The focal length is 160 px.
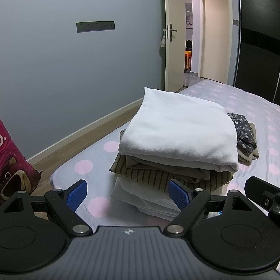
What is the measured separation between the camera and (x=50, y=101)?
119.2 centimetres

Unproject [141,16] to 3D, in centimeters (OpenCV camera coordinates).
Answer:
(4.4, -146.9, 148.9)

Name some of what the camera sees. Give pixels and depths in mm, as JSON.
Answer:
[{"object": "olive striped garment", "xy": [149, 174], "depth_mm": 280}, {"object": "dark floral garment", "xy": [242, 131], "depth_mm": 447}, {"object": "white folded garment", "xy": [179, 131], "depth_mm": 229}]

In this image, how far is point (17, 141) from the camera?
105.8 cm

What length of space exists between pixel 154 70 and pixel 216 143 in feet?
6.976

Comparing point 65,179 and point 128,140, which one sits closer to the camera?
point 128,140

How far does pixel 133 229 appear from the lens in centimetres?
6.0

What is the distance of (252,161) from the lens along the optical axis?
437 millimetres

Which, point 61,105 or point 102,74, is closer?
point 61,105

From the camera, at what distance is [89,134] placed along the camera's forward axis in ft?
5.375

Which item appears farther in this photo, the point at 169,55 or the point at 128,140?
the point at 169,55

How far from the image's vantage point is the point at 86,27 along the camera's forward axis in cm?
111.9

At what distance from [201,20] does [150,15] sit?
212.6cm

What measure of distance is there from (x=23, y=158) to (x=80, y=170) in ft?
2.856

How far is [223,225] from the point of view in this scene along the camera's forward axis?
2.31 inches

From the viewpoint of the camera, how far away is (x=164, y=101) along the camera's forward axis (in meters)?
0.300

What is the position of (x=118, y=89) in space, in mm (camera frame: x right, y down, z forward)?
(-241, -581, 1749)

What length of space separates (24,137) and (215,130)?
1.401 meters
